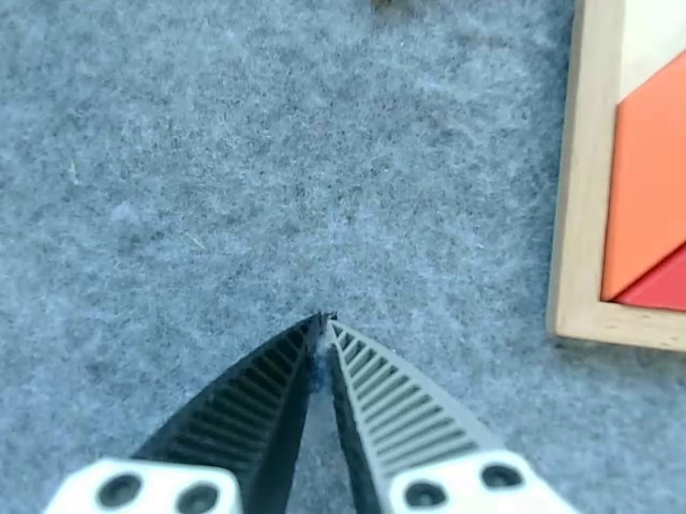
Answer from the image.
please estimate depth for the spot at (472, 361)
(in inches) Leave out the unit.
5.0
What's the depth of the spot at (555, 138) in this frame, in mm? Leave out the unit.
129
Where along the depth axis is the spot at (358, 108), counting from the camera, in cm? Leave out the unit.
13.3
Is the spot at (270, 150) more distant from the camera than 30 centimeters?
no
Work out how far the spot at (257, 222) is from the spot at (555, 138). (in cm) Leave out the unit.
8.3
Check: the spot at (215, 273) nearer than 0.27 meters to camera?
yes
